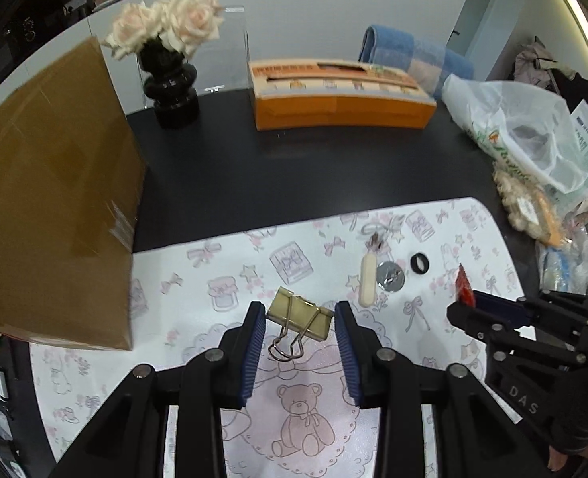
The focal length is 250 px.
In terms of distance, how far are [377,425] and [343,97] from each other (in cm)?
42.1

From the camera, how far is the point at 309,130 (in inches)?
14.13

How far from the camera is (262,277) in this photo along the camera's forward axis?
0.823ft

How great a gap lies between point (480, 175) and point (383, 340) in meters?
0.379

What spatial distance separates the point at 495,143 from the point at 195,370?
0.559 m

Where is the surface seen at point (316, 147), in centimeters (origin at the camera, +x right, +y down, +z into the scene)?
(3.3, -13.3, 34.2)

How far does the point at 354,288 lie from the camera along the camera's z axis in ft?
0.831

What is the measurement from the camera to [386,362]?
0.071 m

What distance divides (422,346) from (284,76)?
1.353 ft

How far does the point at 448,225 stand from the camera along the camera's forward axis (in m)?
0.303

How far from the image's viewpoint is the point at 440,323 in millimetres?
240

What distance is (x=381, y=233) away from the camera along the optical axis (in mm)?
285

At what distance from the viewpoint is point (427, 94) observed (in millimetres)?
354

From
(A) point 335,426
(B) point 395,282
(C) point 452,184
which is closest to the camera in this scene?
(A) point 335,426

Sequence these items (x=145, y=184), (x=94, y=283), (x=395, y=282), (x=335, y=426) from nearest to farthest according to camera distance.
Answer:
(x=94, y=283), (x=335, y=426), (x=395, y=282), (x=145, y=184)

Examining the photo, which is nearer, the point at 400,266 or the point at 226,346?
the point at 226,346

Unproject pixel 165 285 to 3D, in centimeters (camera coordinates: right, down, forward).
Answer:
(-13.8, 4.9, 23.6)

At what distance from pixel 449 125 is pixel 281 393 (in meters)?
0.587

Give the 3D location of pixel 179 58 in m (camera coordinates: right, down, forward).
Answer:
(-0.163, -0.256, 0.253)

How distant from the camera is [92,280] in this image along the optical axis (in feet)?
0.518

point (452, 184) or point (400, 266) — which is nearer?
point (400, 266)

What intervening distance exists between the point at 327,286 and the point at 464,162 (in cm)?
37.4
